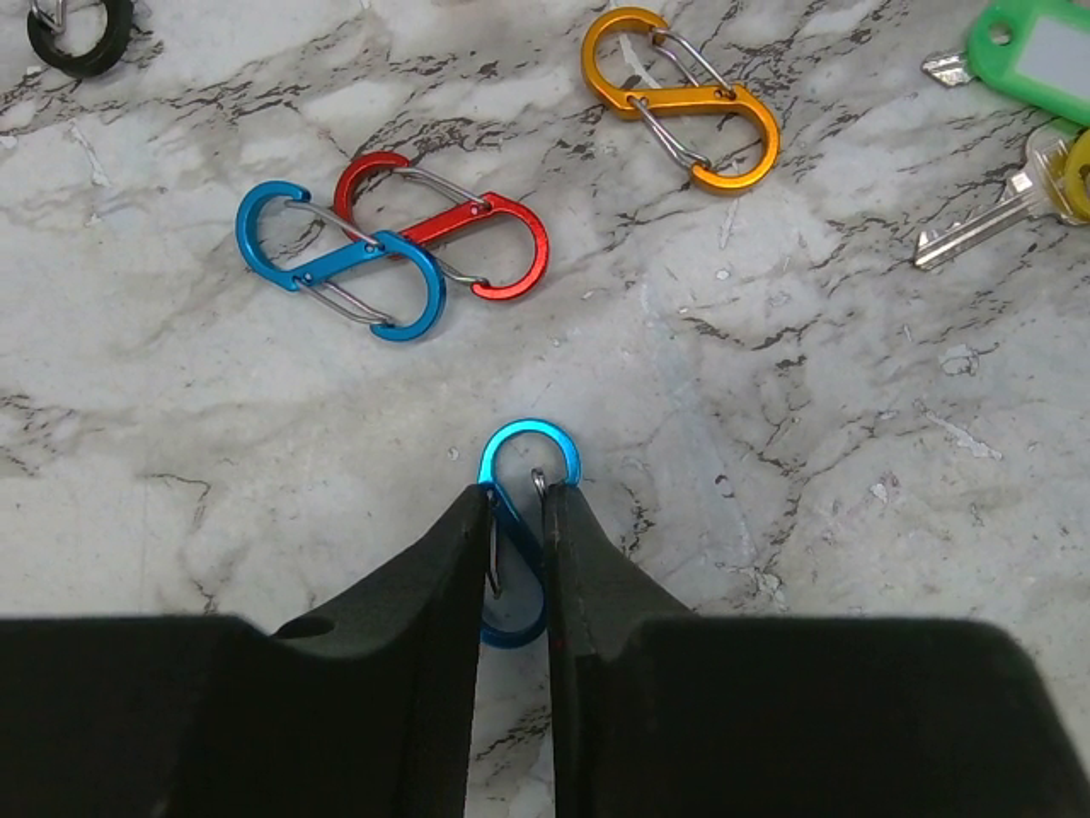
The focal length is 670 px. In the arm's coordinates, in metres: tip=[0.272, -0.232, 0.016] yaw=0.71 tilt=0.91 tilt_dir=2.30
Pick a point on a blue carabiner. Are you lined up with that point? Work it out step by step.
Blue carabiner: at (508, 520)
Going straight down, the gripper lands at: (519, 499)
Error right in the picture ≈ -0.003 m
Error up in the picture ≈ -0.004 m
Picture right, in the arm's axes = (cos(yaw), sin(yaw)) = (cos(0.71), sin(0.71)) = (0.758, 0.652)
Picture up, in the arm's axes = (-sin(yaw), cos(yaw)) = (-0.652, 0.758)
Move = error right × picture right + error up × picture up = -0.003 × (0.758, 0.652) + (-0.004) × (-0.652, 0.758) = (0.000, -0.005) m
New position = tip + move = (0.272, -0.232) + (0.000, -0.005) = (0.272, -0.237) m
Length of the move = √(0.000² + (-0.005)²) = 0.005 m
Lined up (within 0.02 m)? 0.005 < 0.02, so yes
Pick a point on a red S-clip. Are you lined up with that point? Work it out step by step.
Red S-clip: at (474, 208)
Going straight down, the gripper lands at: (519, 499)
Error right in the picture ≈ -0.009 m
Error up in the picture ≈ 0.065 m
Picture right, in the arm's axes = (cos(yaw), sin(yaw)) = (cos(0.71), sin(0.71)) = (0.758, 0.652)
Picture up, in the arm's axes = (-sin(yaw), cos(yaw)) = (-0.652, 0.758)
Move = error right × picture right + error up × picture up = -0.009 × (0.758, 0.652) + 0.065 × (-0.652, 0.758) = (-0.049, 0.043) m
New position = tip + move = (0.272, -0.232) + (-0.049, 0.043) = (0.223, -0.189) m
Length of the move = √((-0.049)² + 0.043²) = 0.065 m
Lined up (within 0.02 m)? 0.065 ≥ 0.02, so no
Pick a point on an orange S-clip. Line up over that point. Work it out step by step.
Orange S-clip: at (634, 103)
Going straight down, the gripper lands at: (519, 499)
Error right in the picture ≈ 0.025 m
Error up in the picture ≈ 0.088 m
Picture right, in the arm's axes = (cos(yaw), sin(yaw)) = (cos(0.71), sin(0.71)) = (0.758, 0.652)
Picture up, in the arm's axes = (-sin(yaw), cos(yaw)) = (-0.652, 0.758)
Move = error right × picture right + error up × picture up = 0.025 × (0.758, 0.652) + 0.088 × (-0.652, 0.758) = (-0.038, 0.083) m
New position = tip + move = (0.272, -0.232) + (-0.038, 0.083) = (0.234, -0.149) m
Length of the move = √((-0.038)² + 0.083²) = 0.091 m
Lined up before moving (within 0.02 m)? 0.091 ≥ 0.02, so no
